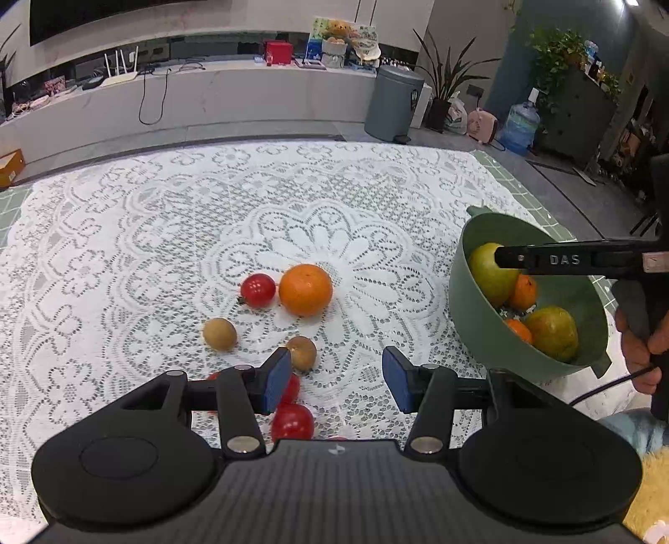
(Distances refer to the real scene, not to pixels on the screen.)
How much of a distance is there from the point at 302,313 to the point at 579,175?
351.6 cm

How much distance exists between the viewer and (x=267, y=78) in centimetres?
133.6

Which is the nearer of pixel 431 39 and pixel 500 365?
pixel 500 365

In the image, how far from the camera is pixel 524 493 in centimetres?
4.0

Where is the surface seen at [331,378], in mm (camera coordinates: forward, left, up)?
(250, 4, -82)

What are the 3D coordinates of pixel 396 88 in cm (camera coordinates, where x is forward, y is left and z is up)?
(136.6, -30.7, 97.9)

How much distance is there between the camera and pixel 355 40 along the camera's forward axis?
144.1 centimetres

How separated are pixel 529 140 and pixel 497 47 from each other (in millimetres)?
802

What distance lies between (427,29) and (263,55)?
3.552 feet

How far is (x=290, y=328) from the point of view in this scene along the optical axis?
0.28 m

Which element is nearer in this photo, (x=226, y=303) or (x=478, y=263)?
(x=226, y=303)

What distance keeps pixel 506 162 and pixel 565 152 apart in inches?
47.89

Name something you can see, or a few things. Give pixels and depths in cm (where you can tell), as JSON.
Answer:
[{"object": "lace cloth", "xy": [146, 251]}, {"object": "green bowl", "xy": [476, 330], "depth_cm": 24.7}, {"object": "red tomato", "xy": [257, 289], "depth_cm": 26.7}]

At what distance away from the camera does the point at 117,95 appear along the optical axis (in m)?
1.06

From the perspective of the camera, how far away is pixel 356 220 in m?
0.39

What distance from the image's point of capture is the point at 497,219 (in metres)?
0.32

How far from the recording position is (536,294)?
320 mm

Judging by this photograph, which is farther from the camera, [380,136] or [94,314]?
[380,136]
